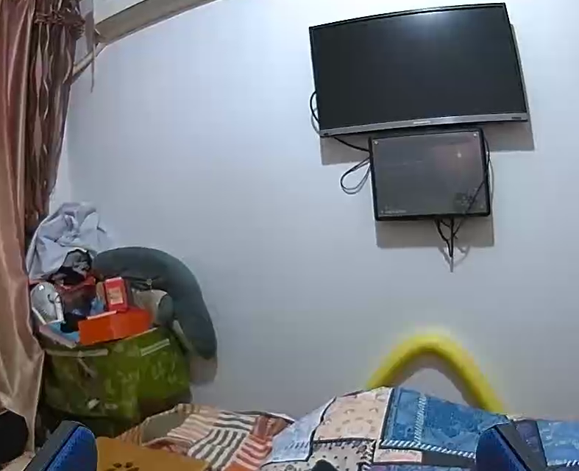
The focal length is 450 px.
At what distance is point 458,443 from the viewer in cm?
71.8

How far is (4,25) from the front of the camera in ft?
5.567

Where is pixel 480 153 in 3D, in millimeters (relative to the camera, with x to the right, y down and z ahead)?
(618, -284, 1384)

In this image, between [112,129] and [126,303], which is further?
[112,129]

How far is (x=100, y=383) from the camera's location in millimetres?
1520

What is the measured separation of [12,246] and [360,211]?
4.711 ft

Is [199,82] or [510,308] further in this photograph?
[199,82]

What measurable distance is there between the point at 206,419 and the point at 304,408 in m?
0.682

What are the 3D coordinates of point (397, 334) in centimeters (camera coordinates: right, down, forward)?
(39.2, 35.1, 158.2)

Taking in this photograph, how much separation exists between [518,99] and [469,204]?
405mm

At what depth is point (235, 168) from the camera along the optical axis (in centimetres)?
179.1

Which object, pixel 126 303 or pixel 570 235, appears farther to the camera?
pixel 126 303

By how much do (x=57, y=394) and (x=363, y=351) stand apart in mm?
1252

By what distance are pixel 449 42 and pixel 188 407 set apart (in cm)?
144.3

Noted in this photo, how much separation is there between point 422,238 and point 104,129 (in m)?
1.536

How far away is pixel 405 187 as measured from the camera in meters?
1.484

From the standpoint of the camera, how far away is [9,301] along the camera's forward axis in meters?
1.610

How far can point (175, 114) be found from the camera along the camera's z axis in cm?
188.9

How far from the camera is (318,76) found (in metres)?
1.579

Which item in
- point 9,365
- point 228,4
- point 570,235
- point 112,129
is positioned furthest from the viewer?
point 112,129

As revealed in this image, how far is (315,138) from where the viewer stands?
166.8 centimetres

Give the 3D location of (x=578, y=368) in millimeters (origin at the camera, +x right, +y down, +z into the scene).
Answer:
(1041, 436, 1337)

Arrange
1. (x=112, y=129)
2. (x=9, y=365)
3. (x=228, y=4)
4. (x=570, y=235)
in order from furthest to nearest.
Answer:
1. (x=112, y=129)
2. (x=228, y=4)
3. (x=9, y=365)
4. (x=570, y=235)
